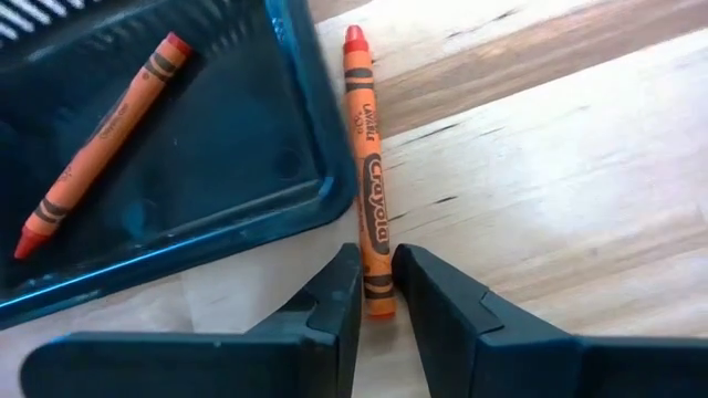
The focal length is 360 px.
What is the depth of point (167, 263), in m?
0.111
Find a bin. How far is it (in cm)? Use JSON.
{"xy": [221, 144], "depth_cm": 11.1}
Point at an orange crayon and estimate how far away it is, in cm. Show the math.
Position in the image: (367, 166)
Opposite edges: (353, 25), (382, 319)
Size in pixels = √((382 − 353)² + (319 − 25)²) = 295 px
True size ≈ 8.4 cm
Distance from the camera = focal length × true size / size in pixels = 360 × 8.4 / 295 = 10.3 cm
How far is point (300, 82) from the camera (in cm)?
10.7
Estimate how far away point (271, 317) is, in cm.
6.3
